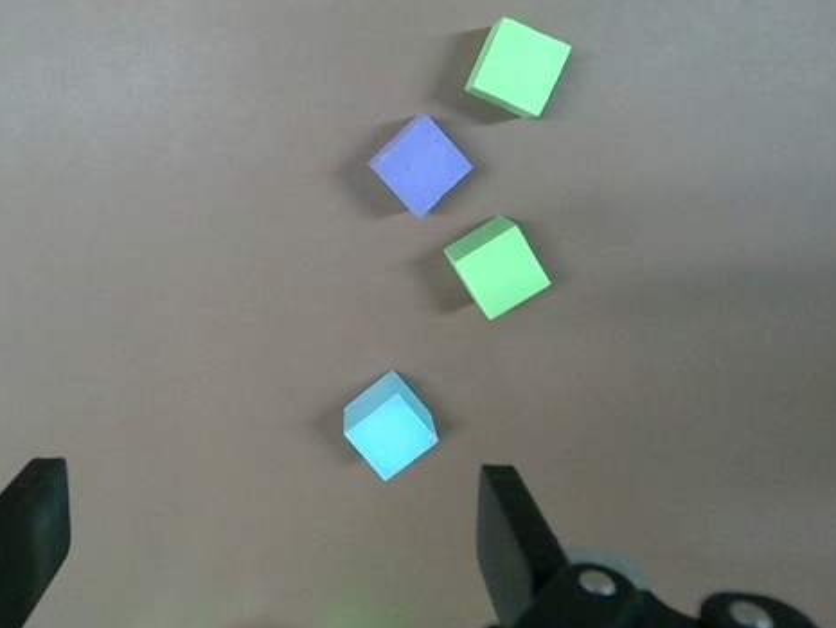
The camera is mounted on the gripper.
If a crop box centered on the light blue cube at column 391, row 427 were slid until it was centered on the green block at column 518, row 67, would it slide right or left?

right

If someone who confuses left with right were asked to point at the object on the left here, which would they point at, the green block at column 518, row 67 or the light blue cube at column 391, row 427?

the green block

